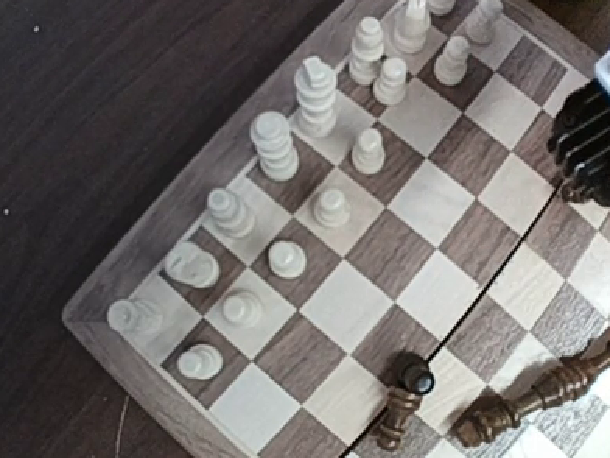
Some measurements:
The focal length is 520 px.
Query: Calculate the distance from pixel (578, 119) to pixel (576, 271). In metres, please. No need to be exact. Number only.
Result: 0.11
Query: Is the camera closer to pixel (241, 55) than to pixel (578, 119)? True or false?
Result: False.
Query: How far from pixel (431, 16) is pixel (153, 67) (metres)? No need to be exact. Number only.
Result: 0.16
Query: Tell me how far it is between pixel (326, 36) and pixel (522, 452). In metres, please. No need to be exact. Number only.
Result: 0.22
